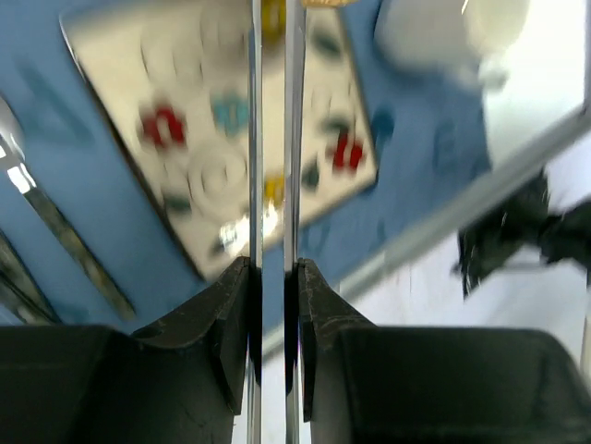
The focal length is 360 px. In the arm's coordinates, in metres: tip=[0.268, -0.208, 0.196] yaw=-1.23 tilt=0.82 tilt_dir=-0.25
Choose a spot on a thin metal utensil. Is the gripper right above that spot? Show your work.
Thin metal utensil: at (40, 201)
Spot straight below the gripper: (178, 205)
Offset right in the picture ≈ -0.093 m
Offset up in the picture ≈ 0.010 m
Picture right, in the arm's axes = (cos(yaw), sin(yaw)) = (cos(-1.23), sin(-1.23)) = (0.334, -0.942)
Picture up, in the arm's axes = (-sin(yaw), cos(yaw)) = (0.942, 0.334)
Move = offset right × picture right + offset up × picture up = -0.093 × (0.334, -0.942) + 0.010 × (0.942, 0.334) = (-0.022, 0.091) m
New position = tip + move = (0.268, -0.208) + (-0.022, 0.091) = (0.246, -0.117) m
Length of the move = √((-0.022)² + 0.091²) = 0.094 m
Lined up (within 0.02 m)? 0.094 ≥ 0.02, so no
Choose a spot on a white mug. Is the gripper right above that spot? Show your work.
White mug: at (456, 37)
Spot straight below the gripper: (178, 205)
Offset right in the picture ≈ 0.197 m
Offset up in the picture ≈ 0.128 m
Picture right, in the arm's axes = (cos(yaw), sin(yaw)) = (cos(-1.23), sin(-1.23)) = (0.334, -0.942)
Picture up, in the arm's axes = (-sin(yaw), cos(yaw)) = (0.942, 0.334)
Move = offset right × picture right + offset up × picture up = 0.197 × (0.334, -0.942) + 0.128 × (0.942, 0.334) = (0.186, -0.143) m
New position = tip + move = (0.268, -0.208) + (0.186, -0.143) = (0.454, -0.351) m
Length of the move = √(0.186² + (-0.143)²) = 0.235 m
Lined up (within 0.02 m)? 0.235 ≥ 0.02, so no
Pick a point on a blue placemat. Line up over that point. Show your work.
Blue placemat: at (428, 127)
Spot straight below the gripper: (178, 205)
Offset right in the picture ≈ 0.290 m
Offset up in the picture ≈ 0.064 m
Picture right, in the arm's axes = (cos(yaw), sin(yaw)) = (cos(-1.23), sin(-1.23)) = (0.334, -0.942)
Picture up, in the arm's axes = (-sin(yaw), cos(yaw)) = (0.942, 0.334)
Move = offset right × picture right + offset up × picture up = 0.290 × (0.334, -0.942) + 0.064 × (0.942, 0.334) = (0.157, -0.252) m
New position = tip + move = (0.268, -0.208) + (0.157, -0.252) = (0.425, -0.460) m
Length of the move = √(0.157² + (-0.252)²) = 0.297 m
Lined up already (within 0.02 m)? 0.297 ≥ 0.02, so no
